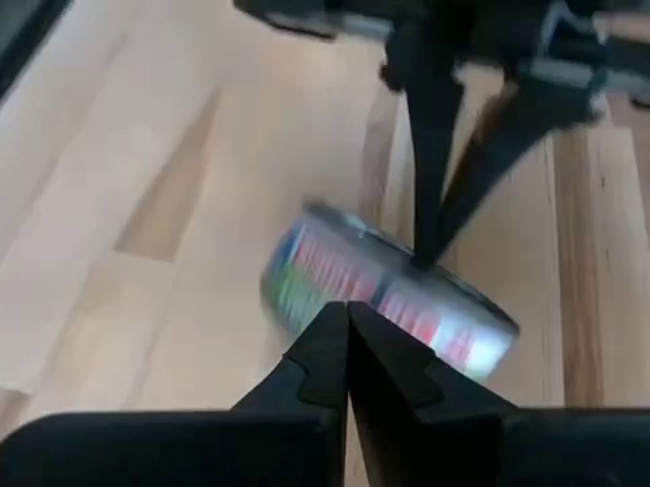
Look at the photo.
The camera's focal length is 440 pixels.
### Work out how far the surface at (x=188, y=333) is from the camera's viewpoint. Report lengths in m.
0.194m.

### Could you estimate how far the surface at (x=85, y=198) is from the camera (m)?
0.224m.

### How far is the surface at (x=381, y=203) from where the picture was taken (m)?
0.228m.

### Compute the depth of the surface at (x=79, y=359) in camera coordinates. Report lengths in m.
0.187m.

### Can you tell how far the surface at (x=546, y=186) is from the camera (m)?
0.236m.

### Give the depth of the surface at (x=73, y=273) relative to the camera. Report lengths in m.
0.205m.

### What's the depth of the surface at (x=593, y=351) in this frame (m)?
0.197m.

